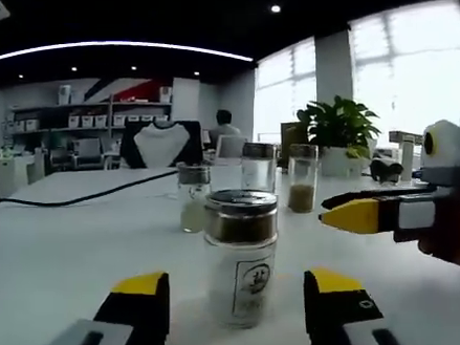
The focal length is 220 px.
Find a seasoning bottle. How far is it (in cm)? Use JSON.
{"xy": [242, 230], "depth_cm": 11.6}
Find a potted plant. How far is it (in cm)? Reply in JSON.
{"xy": [342, 128], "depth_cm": 87.5}
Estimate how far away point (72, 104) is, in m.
3.62
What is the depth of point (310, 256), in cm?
23.2
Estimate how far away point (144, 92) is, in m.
4.60
